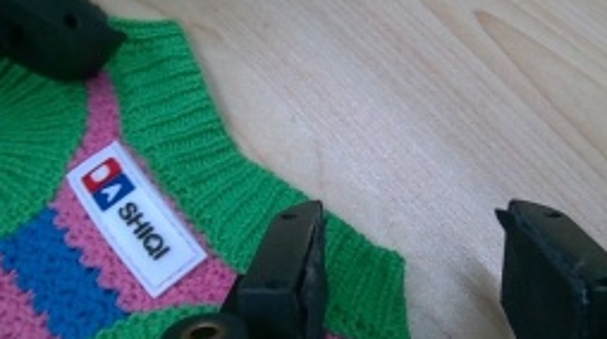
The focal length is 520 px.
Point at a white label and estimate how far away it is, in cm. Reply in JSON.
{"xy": [151, 242], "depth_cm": 11.4}
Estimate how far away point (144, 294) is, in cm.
10.9
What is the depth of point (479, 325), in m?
0.114
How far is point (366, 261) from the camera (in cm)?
10.9
